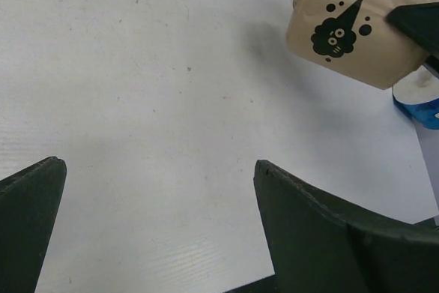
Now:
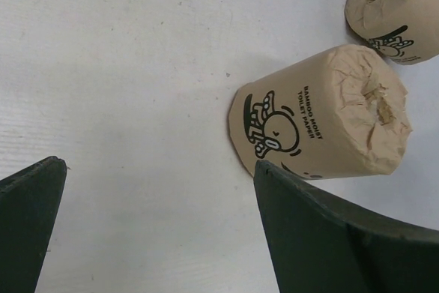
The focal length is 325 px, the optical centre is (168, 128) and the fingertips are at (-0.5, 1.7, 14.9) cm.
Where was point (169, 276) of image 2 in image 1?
[148, 270]
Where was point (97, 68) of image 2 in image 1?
[57, 69]
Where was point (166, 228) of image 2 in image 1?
[142, 223]
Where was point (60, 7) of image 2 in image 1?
[14, 8]
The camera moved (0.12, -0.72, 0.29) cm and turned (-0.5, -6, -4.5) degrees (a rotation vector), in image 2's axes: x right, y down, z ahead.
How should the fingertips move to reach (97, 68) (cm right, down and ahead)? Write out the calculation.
Same point in image 1: (57, 69)
Lens distortion: small
With the camera's turn undone = (57, 69) rotated by (0.5, 6, 4.5) degrees = (99, 61)
Parallax in y = 61 - 68 = -7 px, too small to triangulate
Depth ≈ 26.8 cm
Right of the camera = (x - centre x) × depth / focal length = (97 - 168) × 26.8 / 325 = -5.9 cm
Down from the camera = (y - centre y) × depth / focal length = (68 - 128) × 26.8 / 325 = -4.9 cm
Offset = (right, down, depth) - fingertips = (-5.9, -4.9, 26.8) - (-0.5, 1.7, 14.9) = (-5.4, -6.6, 11.9) cm
Is that point where the fingertips would close? no
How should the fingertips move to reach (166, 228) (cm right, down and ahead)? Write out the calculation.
Same point in image 1: (142, 223)
Lens distortion: small
With the camera's turn undone = (142, 223) rotated by (0.5, 6, 4.5) degrees = (169, 219)
Parallax in y = 219 - 228 = -9 px, too small to triangulate
Depth ≈ 27.1 cm
Right of the camera = (x - centre x) × depth / focal length = (166 - 168) × 27.1 / 325 = -0.2 cm
Down from the camera = (y - centre y) × depth / focal length = (228 - 128) × 27.1 / 325 = 8.3 cm
Offset = (right, down, depth) - fingertips = (-0.2, 8.3, 27.1) - (-0.5, 1.7, 14.9) = (0.3, 6.6, 12.2) cm
Is that point where the fingertips would close? no
